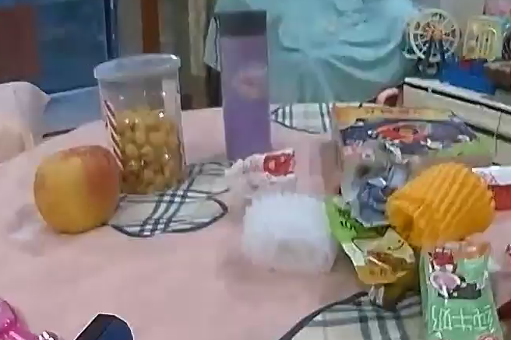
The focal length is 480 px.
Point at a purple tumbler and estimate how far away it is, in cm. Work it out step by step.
Pixel: (241, 30)
Endpoints: (221, 86), (268, 83)
Size in pixels = sqrt((268 - 221)^2 + (86 - 83)^2) = 47 px
True size: about 5.8 cm
Depth = focal length * true size / size in pixels = 480 * 5.8 / 47 = 59.2 cm
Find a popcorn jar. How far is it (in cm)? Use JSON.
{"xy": [141, 103], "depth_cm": 50.4}
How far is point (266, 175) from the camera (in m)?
0.448
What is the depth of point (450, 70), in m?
2.002
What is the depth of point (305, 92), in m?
1.994
